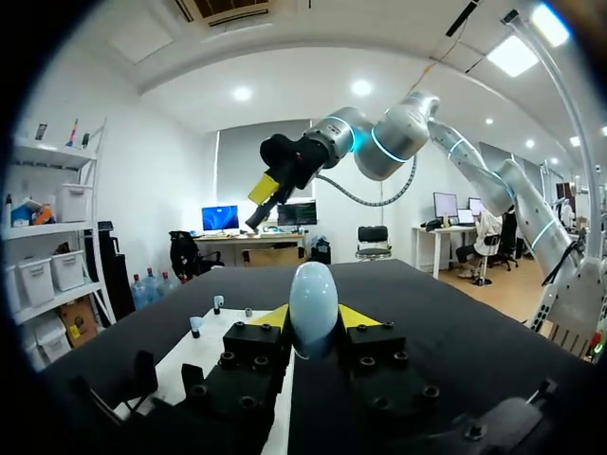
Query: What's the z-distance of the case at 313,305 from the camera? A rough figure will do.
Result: 0.1 m
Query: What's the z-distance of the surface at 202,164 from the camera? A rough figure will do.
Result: 2.8 m
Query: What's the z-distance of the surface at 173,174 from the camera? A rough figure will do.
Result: 2.1 m
